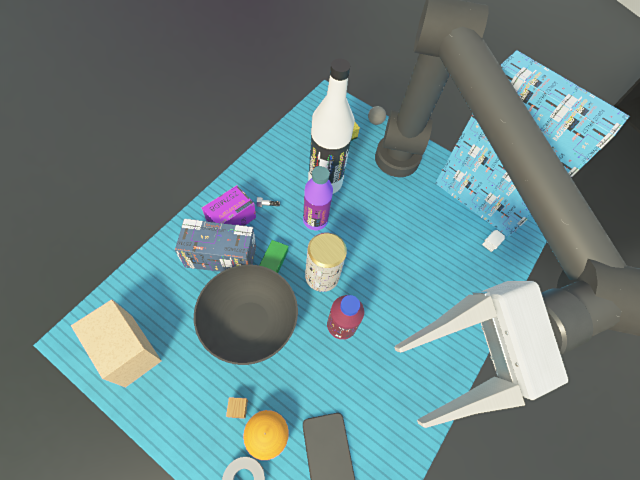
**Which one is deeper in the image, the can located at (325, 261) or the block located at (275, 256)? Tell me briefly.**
The block is the farther one.

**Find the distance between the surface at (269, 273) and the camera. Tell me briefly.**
Roughly 28.5 inches.

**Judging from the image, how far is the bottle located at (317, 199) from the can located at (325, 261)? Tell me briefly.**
That's roughly 5.0 inches.

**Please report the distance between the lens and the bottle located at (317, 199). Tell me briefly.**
About 28.6 inches.

